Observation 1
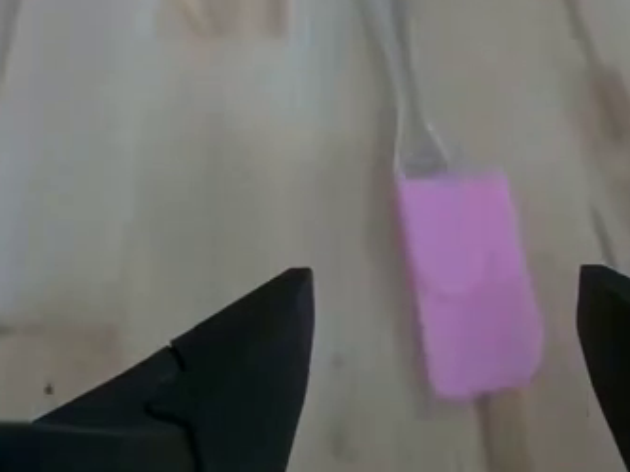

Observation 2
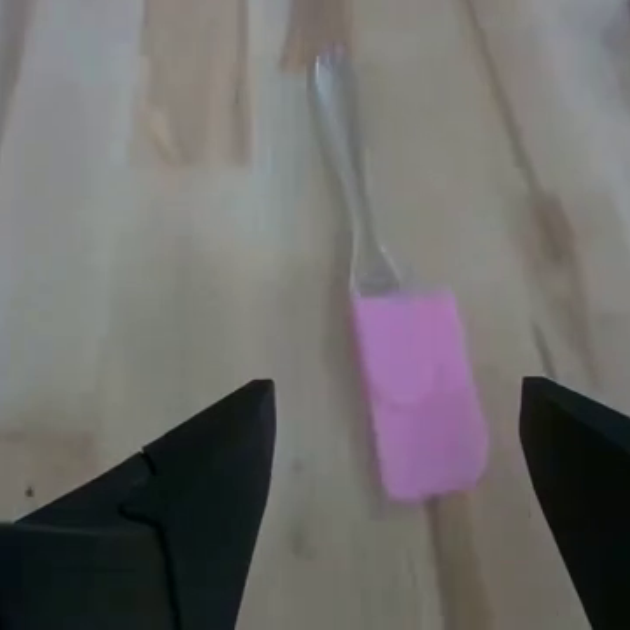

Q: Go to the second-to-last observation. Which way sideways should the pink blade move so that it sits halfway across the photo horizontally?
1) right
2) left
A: 2
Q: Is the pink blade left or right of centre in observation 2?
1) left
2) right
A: 2
